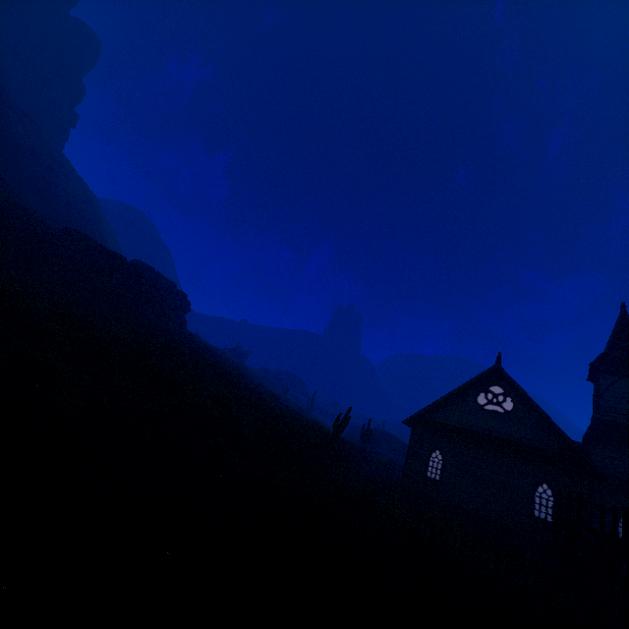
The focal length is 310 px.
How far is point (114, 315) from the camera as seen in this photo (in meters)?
24.9

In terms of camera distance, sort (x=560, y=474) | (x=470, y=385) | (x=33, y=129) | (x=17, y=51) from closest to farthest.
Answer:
1. (x=560, y=474)
2. (x=470, y=385)
3. (x=33, y=129)
4. (x=17, y=51)

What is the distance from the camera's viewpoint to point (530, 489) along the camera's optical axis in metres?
18.2

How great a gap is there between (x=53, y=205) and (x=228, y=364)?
3180 cm

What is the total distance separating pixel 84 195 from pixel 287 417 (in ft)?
182

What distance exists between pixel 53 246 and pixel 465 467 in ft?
119

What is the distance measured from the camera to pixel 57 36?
55.1 meters

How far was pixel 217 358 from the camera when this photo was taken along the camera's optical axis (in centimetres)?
4050

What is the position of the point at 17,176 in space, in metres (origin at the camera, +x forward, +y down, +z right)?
(38.53, -16.92, -36.42)

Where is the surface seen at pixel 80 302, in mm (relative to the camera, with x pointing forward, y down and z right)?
(22859, -893, -17037)

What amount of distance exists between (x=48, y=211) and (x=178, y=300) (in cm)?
1906

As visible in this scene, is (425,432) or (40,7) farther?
(40,7)

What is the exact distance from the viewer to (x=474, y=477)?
65.3 ft

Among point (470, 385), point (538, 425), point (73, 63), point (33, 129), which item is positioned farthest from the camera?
point (73, 63)

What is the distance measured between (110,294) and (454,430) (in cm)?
2834

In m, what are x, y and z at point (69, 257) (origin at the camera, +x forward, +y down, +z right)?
(27.55, -4.95, -21.48)

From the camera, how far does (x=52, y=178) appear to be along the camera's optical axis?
1827 inches

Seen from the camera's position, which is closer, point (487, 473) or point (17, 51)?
point (487, 473)

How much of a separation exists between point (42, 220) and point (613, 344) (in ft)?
174

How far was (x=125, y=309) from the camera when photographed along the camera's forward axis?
26266mm

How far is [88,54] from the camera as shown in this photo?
58.1 m

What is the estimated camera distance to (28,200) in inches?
1489

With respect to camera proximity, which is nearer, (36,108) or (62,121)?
(36,108)
